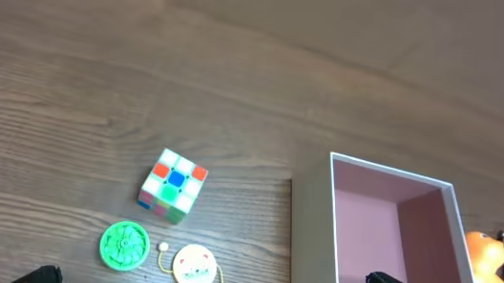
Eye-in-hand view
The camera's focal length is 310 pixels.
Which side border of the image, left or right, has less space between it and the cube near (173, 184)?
left

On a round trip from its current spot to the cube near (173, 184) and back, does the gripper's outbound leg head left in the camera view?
yes

